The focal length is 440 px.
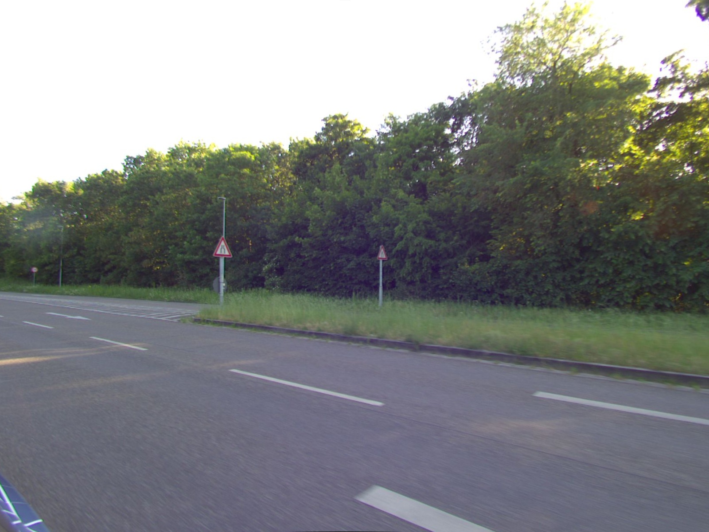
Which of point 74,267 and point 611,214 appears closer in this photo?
point 611,214

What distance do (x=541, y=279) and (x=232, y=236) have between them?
2635 centimetres

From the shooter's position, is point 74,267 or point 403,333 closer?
point 403,333

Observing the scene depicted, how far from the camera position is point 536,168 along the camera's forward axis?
20808 mm

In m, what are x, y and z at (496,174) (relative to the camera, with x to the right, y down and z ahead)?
(9.01, -5.64, 28.17)

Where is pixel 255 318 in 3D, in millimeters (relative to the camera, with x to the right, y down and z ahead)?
(-2916, 1492, 12931)

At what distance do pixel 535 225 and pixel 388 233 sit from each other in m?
8.70

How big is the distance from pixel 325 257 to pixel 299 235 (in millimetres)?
5464

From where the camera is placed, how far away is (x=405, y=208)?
2823cm

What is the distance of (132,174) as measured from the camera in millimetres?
60078

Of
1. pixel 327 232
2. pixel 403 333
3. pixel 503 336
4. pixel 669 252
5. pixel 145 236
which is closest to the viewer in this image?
pixel 503 336

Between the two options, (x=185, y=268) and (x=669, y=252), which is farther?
(x=185, y=268)

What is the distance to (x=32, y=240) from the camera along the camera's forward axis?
64.5m

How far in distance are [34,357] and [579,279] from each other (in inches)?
892

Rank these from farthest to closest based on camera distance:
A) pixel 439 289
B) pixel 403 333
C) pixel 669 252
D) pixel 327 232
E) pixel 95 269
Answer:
pixel 95 269, pixel 327 232, pixel 439 289, pixel 669 252, pixel 403 333

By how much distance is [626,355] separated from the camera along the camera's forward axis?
6.94 m

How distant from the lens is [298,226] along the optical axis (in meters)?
34.9

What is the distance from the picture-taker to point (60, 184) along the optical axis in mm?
65637

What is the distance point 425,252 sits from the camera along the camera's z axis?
1046 inches

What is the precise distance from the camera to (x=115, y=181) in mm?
62569

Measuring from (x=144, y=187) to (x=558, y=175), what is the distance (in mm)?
47972

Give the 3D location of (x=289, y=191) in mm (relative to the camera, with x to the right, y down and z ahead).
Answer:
(-6902, -7622, 46702)

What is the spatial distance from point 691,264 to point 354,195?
19381 mm
